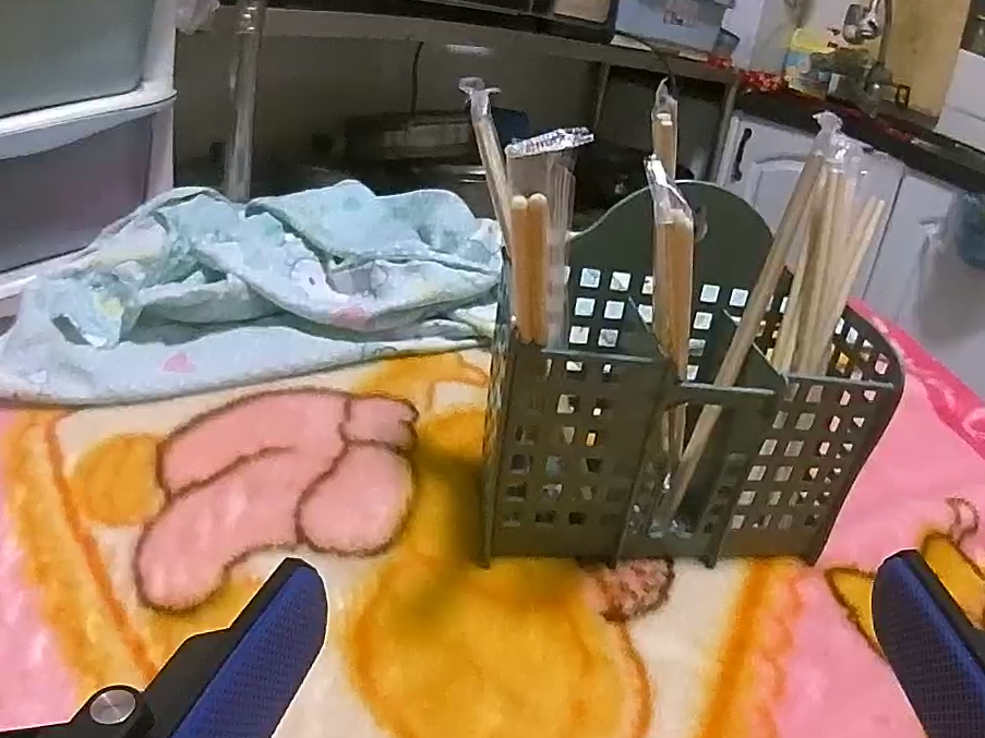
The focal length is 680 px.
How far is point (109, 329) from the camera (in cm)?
35.9
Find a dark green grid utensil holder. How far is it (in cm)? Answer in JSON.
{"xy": [575, 467], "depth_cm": 27.4}
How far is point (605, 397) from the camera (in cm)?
25.7
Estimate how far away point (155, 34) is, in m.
0.53
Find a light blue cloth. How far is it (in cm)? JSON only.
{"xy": [205, 290], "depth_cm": 37.5}
